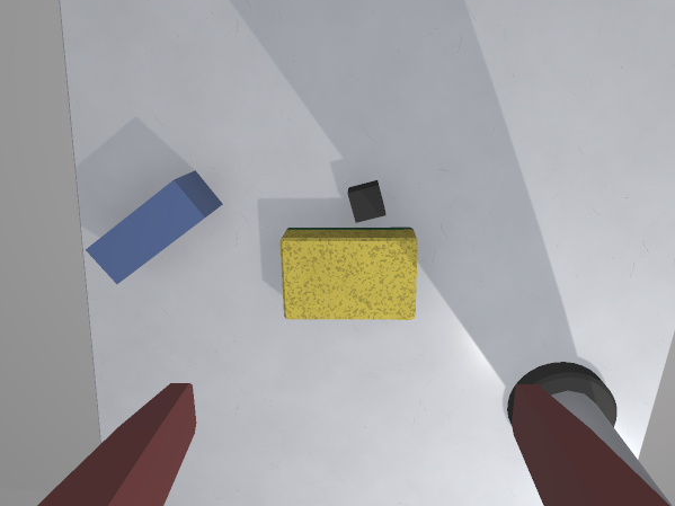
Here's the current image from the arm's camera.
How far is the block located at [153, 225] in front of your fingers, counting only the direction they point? 24.7cm
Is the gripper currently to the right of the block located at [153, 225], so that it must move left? yes
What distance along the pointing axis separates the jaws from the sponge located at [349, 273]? 25.7cm
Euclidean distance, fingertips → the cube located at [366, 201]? 26.6cm
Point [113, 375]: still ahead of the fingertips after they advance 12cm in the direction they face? yes
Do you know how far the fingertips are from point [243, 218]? 30.7cm
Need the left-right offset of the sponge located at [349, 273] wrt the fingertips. left by 0.3cm
